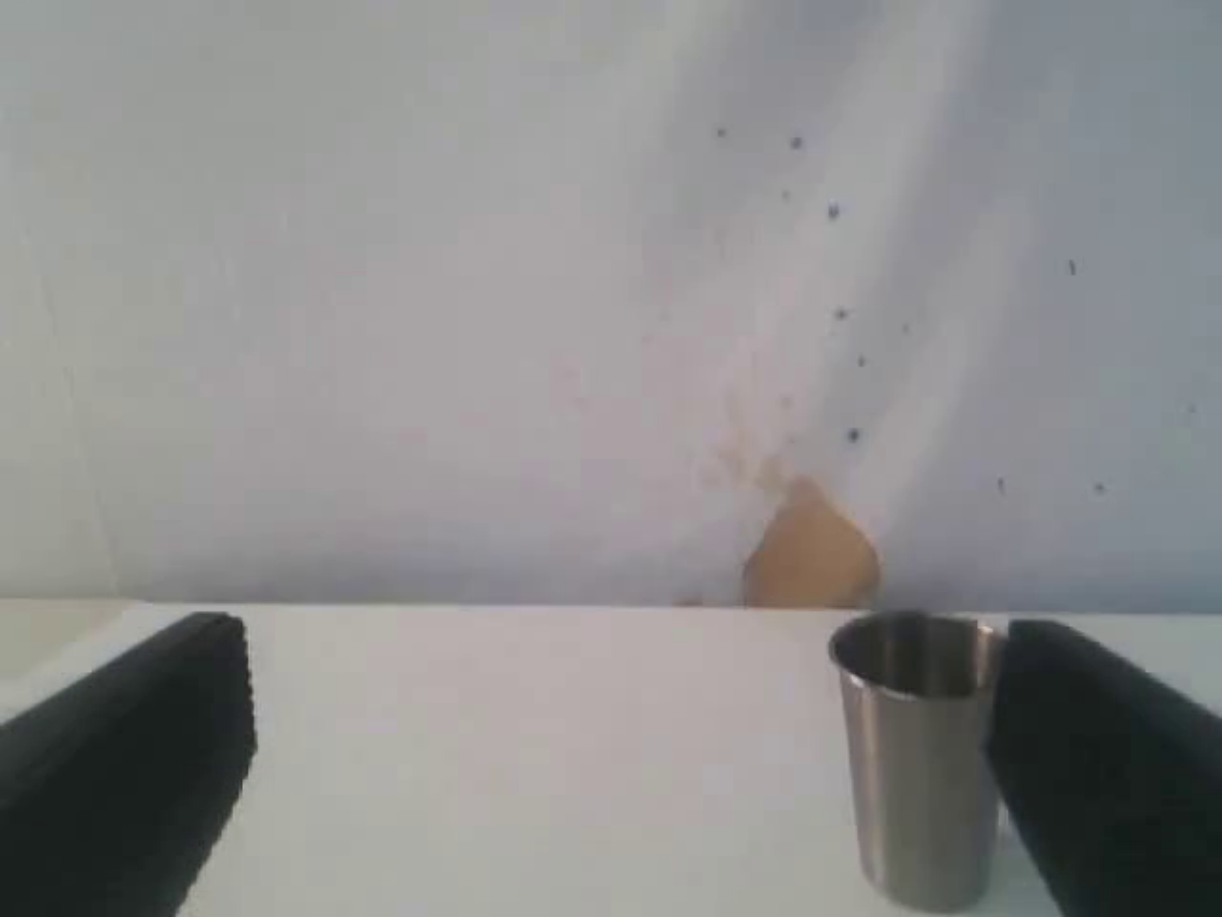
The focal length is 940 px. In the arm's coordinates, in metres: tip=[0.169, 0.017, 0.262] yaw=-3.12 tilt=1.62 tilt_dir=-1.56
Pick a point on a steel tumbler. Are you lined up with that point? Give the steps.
Steel tumbler: pixel (917, 774)
Going straight down, the gripper lands: below the picture
Error right in the picture ≈ 0.126 m
Error up in the picture ≈ 0.252 m
Picture right, in the arm's axes = (cos(yaw), sin(yaw)) = (cos(-3.12), sin(-3.12)) = (-1.000, -0.022)
Picture up, in the arm's axes = (-sin(yaw), cos(yaw)) = (0.022, -1.000)
Move = error right * picture right + error up * picture up = 0.126 * (-1.000, -0.022) + 0.252 * (0.022, -1.000) = (-0.120, -0.255) m
Target = tip + move = (0.169, 0.017) + (-0.120, -0.255) = (0.049, -0.238) m
Length of the move = sqrt((-0.120)^2 + (-0.255)^2) = 0.282 m
Lined up (within 0.02 m)? 0.282 >= 0.02, so no
